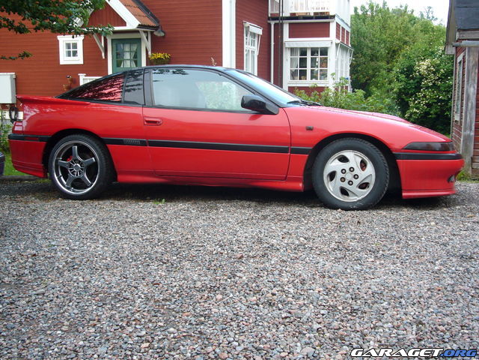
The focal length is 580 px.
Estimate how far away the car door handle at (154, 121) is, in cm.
508.8
